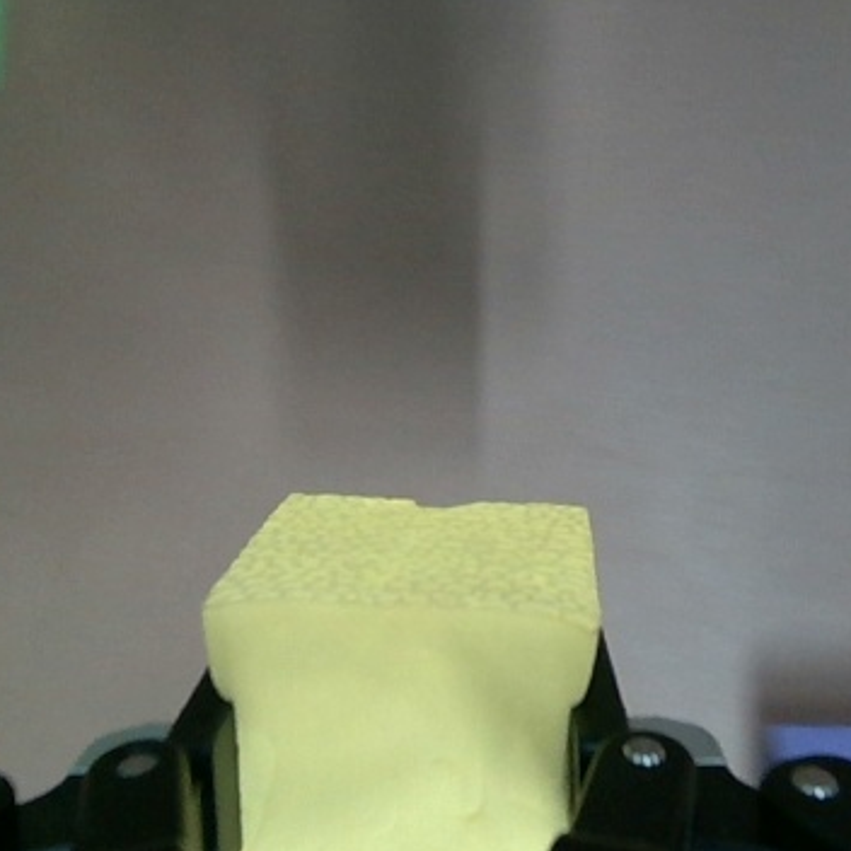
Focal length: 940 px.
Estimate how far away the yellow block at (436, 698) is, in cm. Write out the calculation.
Actual span ≈ 5.1 cm
Edges: (226, 698), (581, 698)
Span in the image = 581 - 226 = 355 px
Depth = focal length * actual span / span in the image = 940 * 5.1 / 355 = 13.5 cm
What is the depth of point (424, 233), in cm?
32.1
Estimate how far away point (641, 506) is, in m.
0.33
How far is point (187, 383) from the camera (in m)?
0.33
